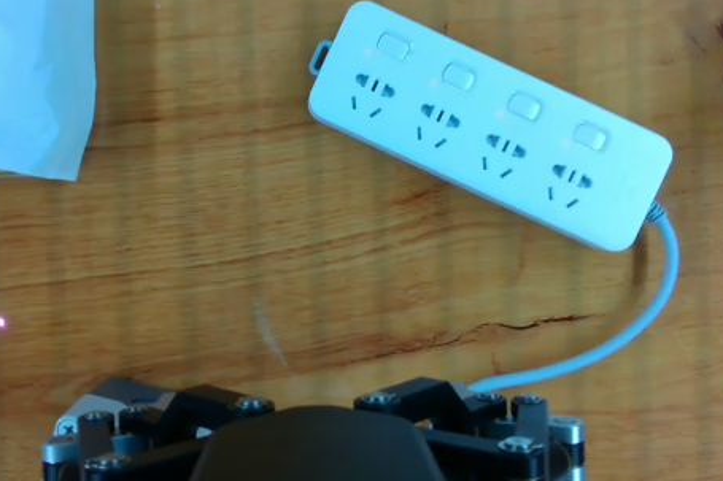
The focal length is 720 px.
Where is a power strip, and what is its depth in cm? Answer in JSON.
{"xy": [413, 92], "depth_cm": 41.8}
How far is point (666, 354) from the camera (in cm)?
45.3
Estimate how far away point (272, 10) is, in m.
0.445
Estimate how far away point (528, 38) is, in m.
0.448
